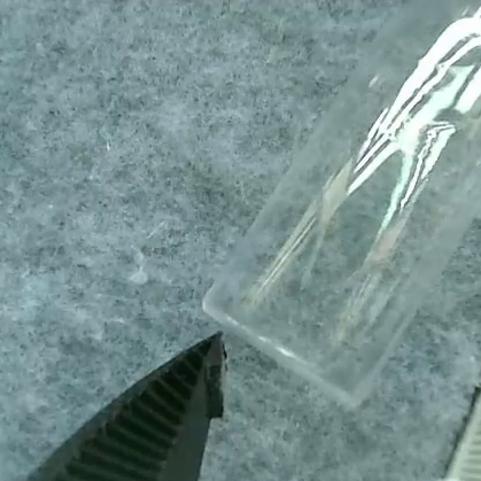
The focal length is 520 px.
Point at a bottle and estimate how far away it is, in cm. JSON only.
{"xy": [323, 286], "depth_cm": 13.8}
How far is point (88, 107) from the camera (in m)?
0.15
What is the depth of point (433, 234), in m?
0.14
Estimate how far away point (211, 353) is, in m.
0.12
